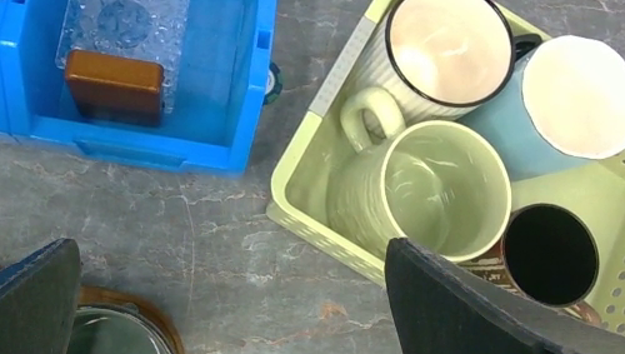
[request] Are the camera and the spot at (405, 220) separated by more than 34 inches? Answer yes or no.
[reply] no
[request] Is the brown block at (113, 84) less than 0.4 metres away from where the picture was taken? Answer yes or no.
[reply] yes
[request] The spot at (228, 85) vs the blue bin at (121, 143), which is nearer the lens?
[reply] the blue bin at (121, 143)
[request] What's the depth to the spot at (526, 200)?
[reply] ~468 millimetres
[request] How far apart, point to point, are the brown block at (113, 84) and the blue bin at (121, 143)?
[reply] ~39 millimetres
